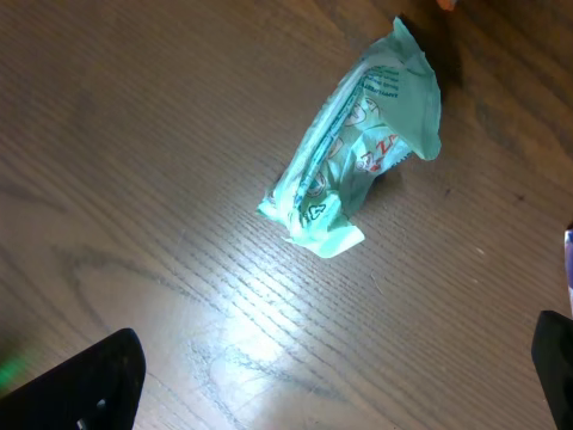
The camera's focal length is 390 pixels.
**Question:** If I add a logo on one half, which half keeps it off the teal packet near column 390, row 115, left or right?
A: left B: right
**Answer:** A

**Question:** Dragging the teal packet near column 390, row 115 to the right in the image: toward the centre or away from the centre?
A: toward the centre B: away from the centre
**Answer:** B

